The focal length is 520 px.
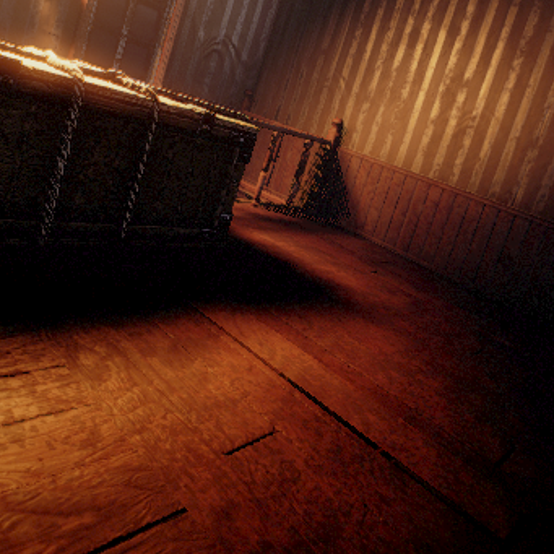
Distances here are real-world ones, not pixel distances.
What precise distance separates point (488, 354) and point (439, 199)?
7.18 ft

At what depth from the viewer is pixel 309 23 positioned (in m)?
6.19

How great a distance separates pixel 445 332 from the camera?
3477mm

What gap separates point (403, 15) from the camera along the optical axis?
207 inches

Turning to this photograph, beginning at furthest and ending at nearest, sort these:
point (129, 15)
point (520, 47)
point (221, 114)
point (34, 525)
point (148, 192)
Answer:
point (129, 15)
point (520, 47)
point (221, 114)
point (148, 192)
point (34, 525)

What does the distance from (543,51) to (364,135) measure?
2.08 metres

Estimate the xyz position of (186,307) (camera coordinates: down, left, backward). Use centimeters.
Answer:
(13, 43, -271)

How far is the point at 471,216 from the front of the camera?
15.8 ft

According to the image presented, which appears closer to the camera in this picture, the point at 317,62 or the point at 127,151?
the point at 127,151

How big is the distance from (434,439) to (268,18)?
6005mm

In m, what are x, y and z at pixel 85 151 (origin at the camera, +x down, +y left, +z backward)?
(-0.68, 1.01, -2.87)

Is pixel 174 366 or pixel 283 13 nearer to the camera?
pixel 174 366

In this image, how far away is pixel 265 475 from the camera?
1.74m

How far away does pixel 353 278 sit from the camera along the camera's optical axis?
4046 millimetres

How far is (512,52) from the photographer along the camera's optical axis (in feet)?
14.7

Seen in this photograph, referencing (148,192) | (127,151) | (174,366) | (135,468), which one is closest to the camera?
(135,468)

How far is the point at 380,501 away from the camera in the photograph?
5.78 ft

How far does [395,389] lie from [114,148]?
197 cm

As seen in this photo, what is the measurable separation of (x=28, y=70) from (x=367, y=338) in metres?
2.19

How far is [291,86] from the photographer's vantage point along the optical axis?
643cm

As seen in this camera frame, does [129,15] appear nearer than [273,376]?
No

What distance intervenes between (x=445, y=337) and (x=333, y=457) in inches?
68.8

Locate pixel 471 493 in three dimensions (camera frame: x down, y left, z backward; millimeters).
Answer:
(739, -687, -1875)
